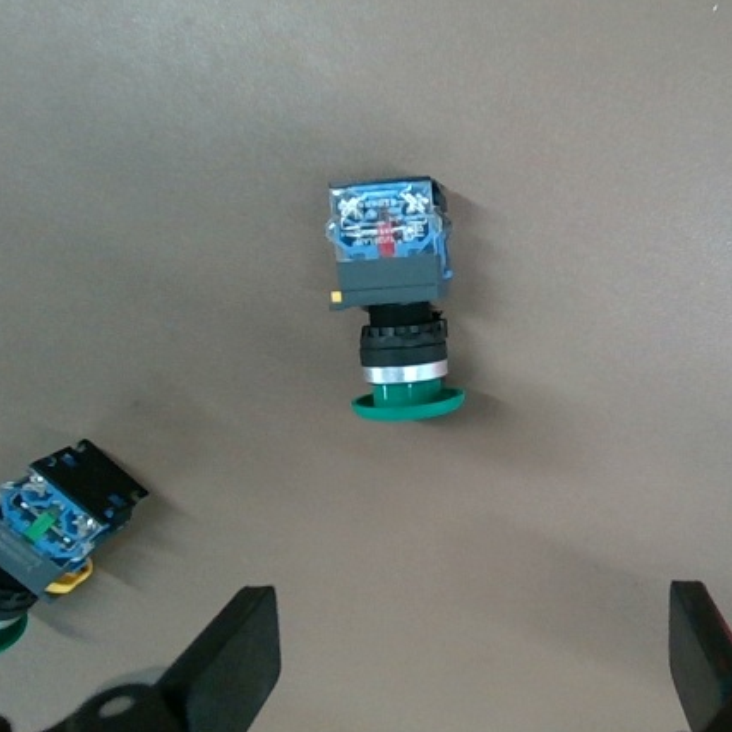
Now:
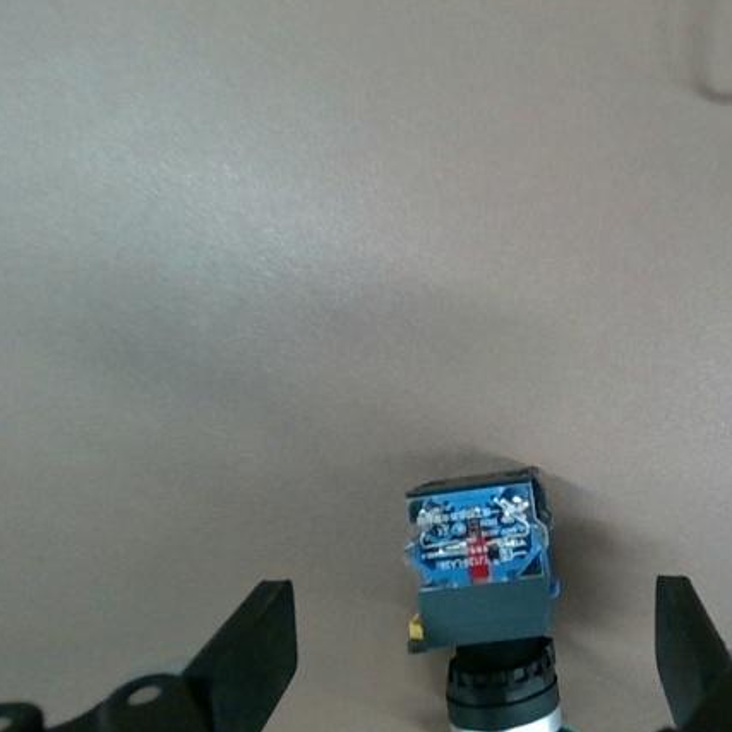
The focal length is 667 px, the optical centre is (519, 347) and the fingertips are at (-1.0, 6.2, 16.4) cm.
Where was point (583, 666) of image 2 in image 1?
[470, 344]
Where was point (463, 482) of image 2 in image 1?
[377, 181]
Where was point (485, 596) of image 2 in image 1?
[390, 267]
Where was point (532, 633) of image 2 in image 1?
[426, 298]
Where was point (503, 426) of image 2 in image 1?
[415, 147]
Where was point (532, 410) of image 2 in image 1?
[440, 134]
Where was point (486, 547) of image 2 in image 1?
[392, 230]
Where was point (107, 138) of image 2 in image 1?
out of view
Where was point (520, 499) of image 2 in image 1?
[421, 195]
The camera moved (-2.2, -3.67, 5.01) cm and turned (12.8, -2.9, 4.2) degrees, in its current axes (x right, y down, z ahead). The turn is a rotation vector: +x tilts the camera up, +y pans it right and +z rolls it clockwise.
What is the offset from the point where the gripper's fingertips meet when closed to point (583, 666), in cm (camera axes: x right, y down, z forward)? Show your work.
Match in image 1: (470, 344)
Lens distortion: small
With the camera's turn undone = (470, 344) rotated by (-12.8, 2.9, -4.2) degrees = (509, 498)
Parallax in y = 498 − 666 = -168 px
Pixels from centre = 498 − 347 = 151 px
Depth = (focal length × move down − pixels from centre × move ahead) / parallax = (667 × (-3.67) − 151 × 5.01) / (-168) = (-2447.89 − 756.51) / (-168) = -3204.4 / (-168) = 19.1 cm
Right of the camera = (x − centre x) × depth / focal length = (583 − 519) × 19.1 / 667 = 1.8 cm
Down from the camera = (y − centre y) × depth / focal length = (666 − 347) × 19.1 / 667 = 9.1 cm
From the fingertips = (right, down, depth) − fingertips = (1.8, 9.1, 19.1) − (-1.0, 6.2, 16.4) = (2.8, 2.9, 2.7) cm
Between the fingers? no
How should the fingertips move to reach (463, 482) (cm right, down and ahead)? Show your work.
Match in image 1: (377, 181)
Lens distortion: small
With the camera's turn undone = (377, 181) rotated by (-12.8, 2.9, -4.2) degrees = (410, 343)
Parallax in y = 343 − 482 = -139 px
Pixels from centre = 343 − 347 = -4 px
Depth = (focal length × move down − pixels from centre × move ahead) / parallax = (667 × (-3.67) − (-4) × 5.01) / (-139) = (-2447.89 − (-20.04)) / (-139) = -2427.85 / (-139) = 17.5 cm
Right of the camera = (x − centre x) × depth / focal length = (463 − 519) × 17.5 / 667 = -1.5 cm
Down from the camera = (y − centre y) × depth / focal length = (482 − 347) × 17.5 / 667 = 3.5 cm
From the fingertips = (right, down, depth) − fingertips = (-1.5, 3.5, 17.5) − (-1.0, 6.2, 16.4) = (-0.5, -2.7, 1.1) cm
Between the fingers? no
